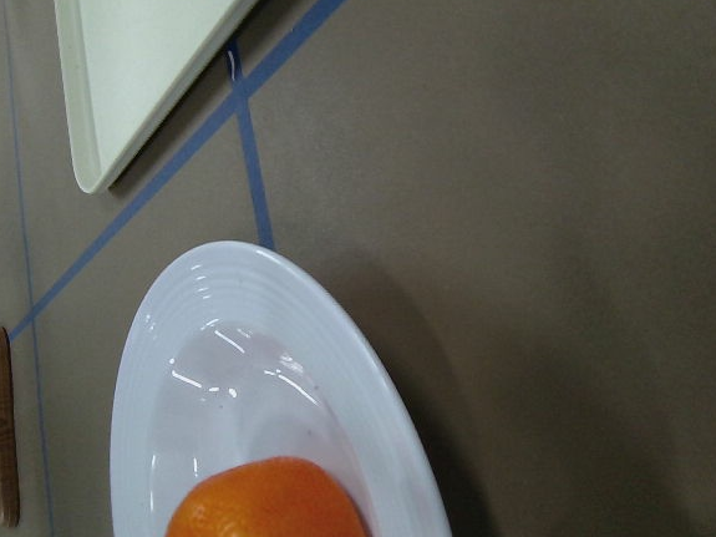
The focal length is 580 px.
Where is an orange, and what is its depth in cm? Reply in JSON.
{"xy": [273, 521], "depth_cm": 17.6}
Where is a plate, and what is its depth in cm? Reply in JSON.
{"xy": [245, 368], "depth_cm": 24.1}
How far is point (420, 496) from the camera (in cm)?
14.2
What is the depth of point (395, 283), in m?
0.19
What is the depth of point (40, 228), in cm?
52.6
